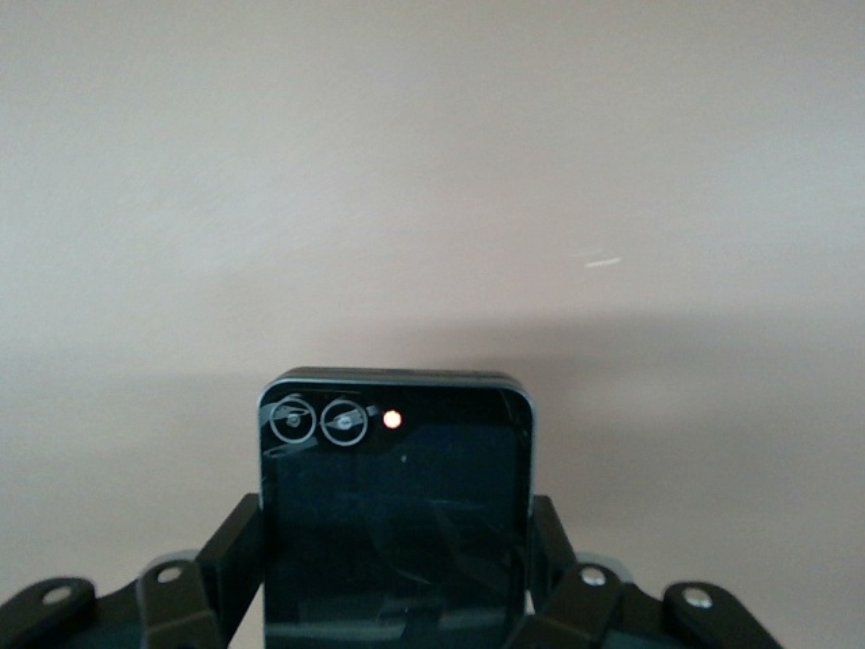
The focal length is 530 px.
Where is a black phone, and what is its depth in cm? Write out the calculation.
Position in the image: (398, 469)
Endpoints: (262, 508), (529, 508)
Apparent size = 529 - 262 = 267 px
True size ≈ 7.2 cm
Distance from the camera = focal length * true size / apparent size = 530 * 7.2 / 267 = 14.3 cm
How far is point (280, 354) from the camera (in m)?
0.27
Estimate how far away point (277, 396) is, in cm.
13.7
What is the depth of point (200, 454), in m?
0.28
